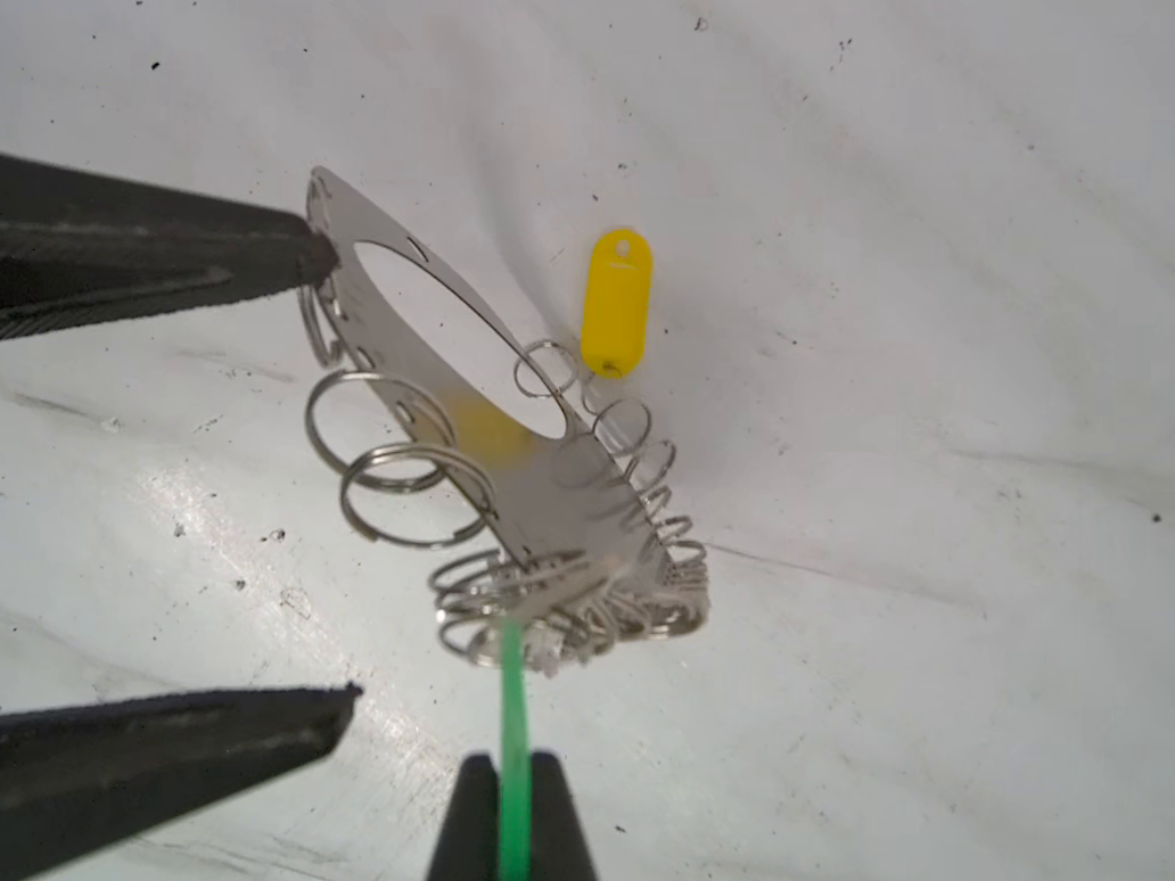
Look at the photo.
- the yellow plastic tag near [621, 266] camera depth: 27 centimetres.
